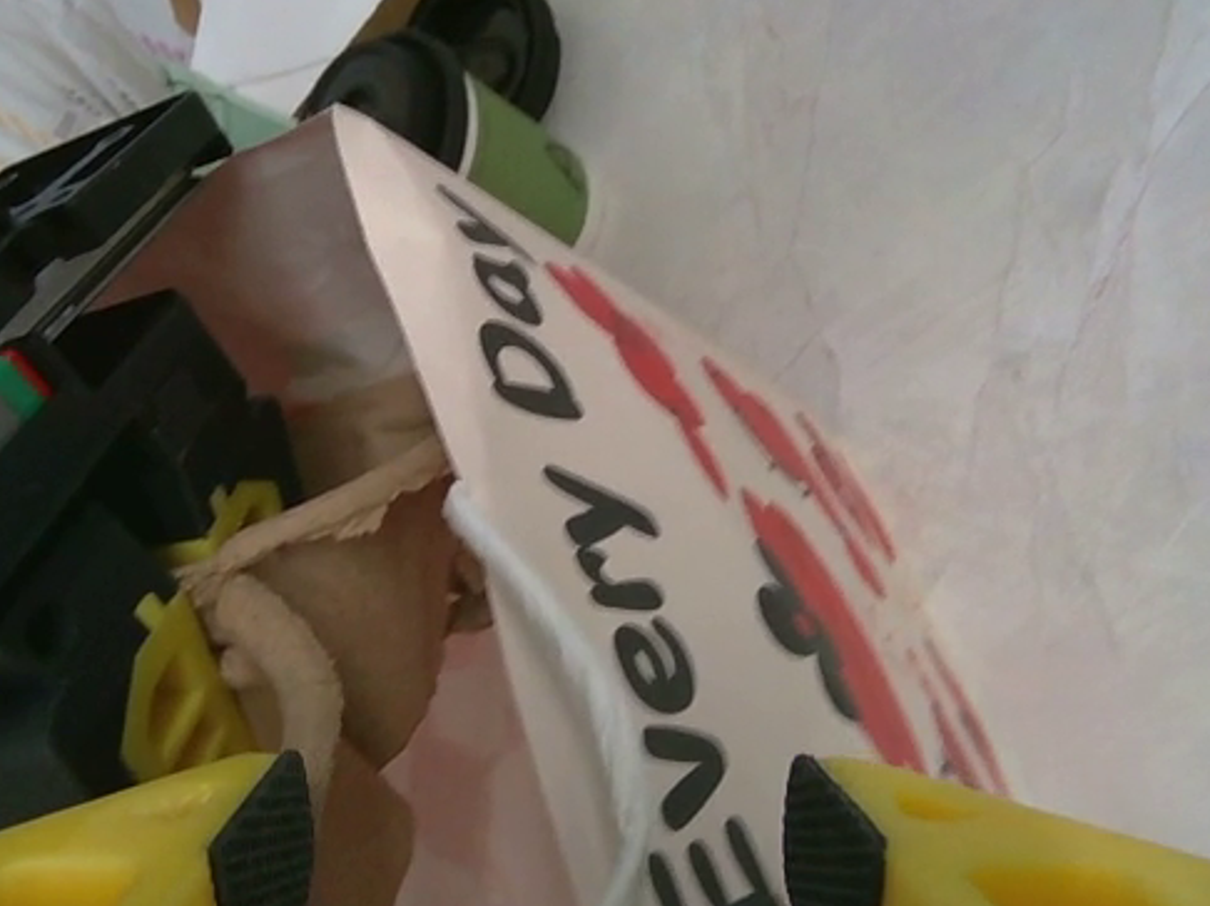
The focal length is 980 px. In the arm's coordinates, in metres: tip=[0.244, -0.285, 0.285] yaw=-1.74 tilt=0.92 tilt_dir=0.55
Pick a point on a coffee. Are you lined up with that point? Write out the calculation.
Coffee: at (516, 158)
Going straight down, the gripper lands at: (1127, 676)
Offset right in the image ~ -0.179 m
Offset up in the image ~ 0.200 m
Image right, in the arm's axes = (cos(yaw), sin(yaw)) = (cos(-1.74), sin(-1.74)) = (-0.168, -0.986)
Image up, in the arm's axes = (-sin(yaw), cos(yaw)) = (0.986, -0.168)
Move = offset right * image right + offset up * image up = -0.179 * (-0.168, -0.986) + 0.200 * (0.986, -0.168) = (0.227, 0.143) m
Target = tip + move = (0.244, -0.285) + (0.227, 0.143) = (0.471, -0.142) m
Length of the move = sqrt(0.227**2 + 0.143**2) = 0.268 m
Lined up (within 0.02 m)? 0.268 >= 0.02, so no
